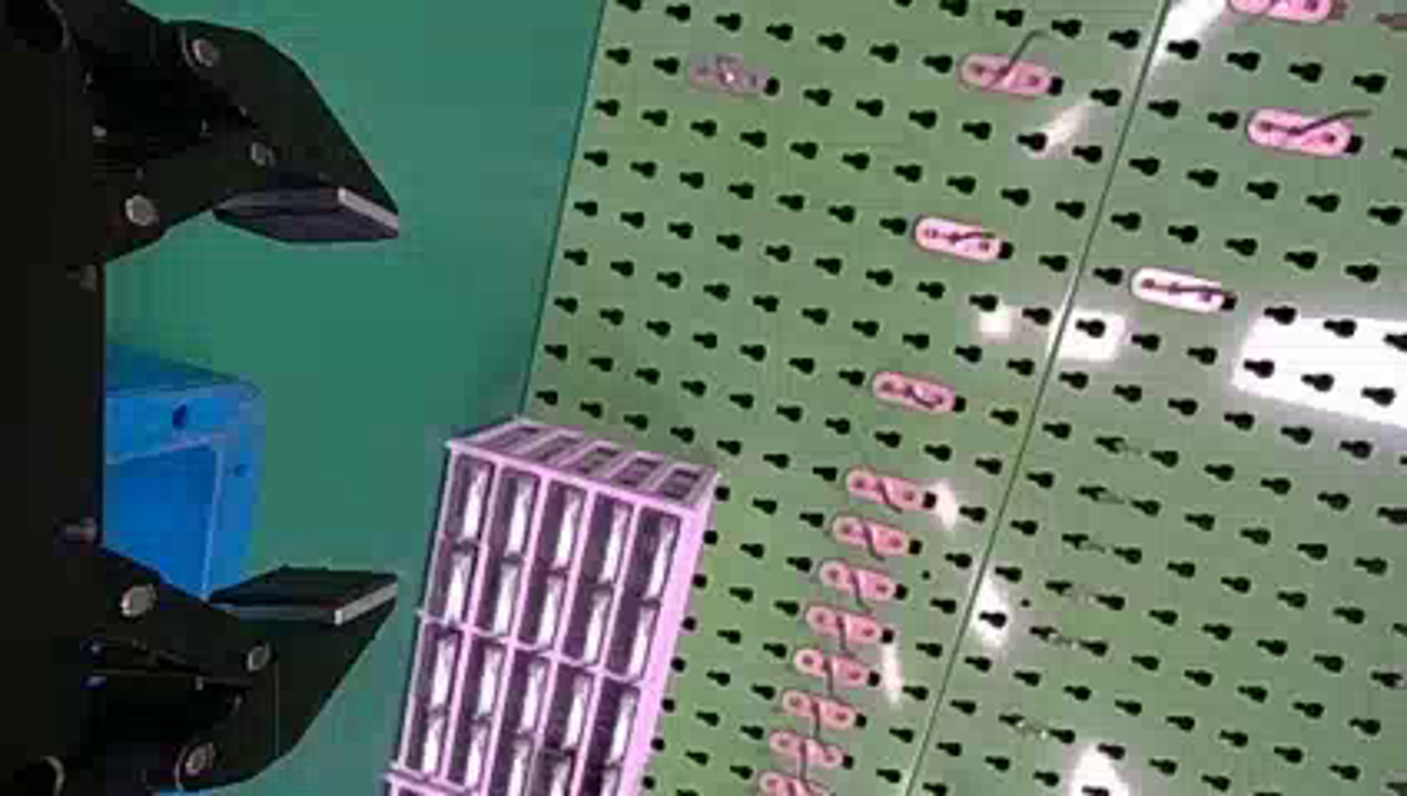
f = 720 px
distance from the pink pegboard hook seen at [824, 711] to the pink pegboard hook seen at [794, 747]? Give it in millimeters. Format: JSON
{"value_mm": 54}
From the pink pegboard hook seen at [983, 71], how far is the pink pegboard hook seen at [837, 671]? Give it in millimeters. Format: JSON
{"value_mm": 602}
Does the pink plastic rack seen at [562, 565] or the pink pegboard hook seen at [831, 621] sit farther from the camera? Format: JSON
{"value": "pink pegboard hook"}
